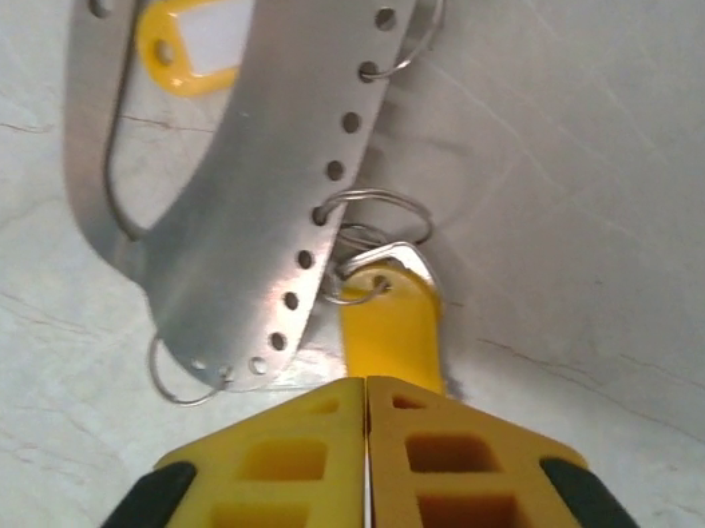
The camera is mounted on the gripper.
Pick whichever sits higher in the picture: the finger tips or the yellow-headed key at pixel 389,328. In the picture, the yellow-headed key at pixel 389,328 appears higher than the finger tips.
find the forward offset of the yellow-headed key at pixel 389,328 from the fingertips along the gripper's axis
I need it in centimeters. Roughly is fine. Looks like 2 centimeters.
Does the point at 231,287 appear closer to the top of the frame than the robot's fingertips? Yes.
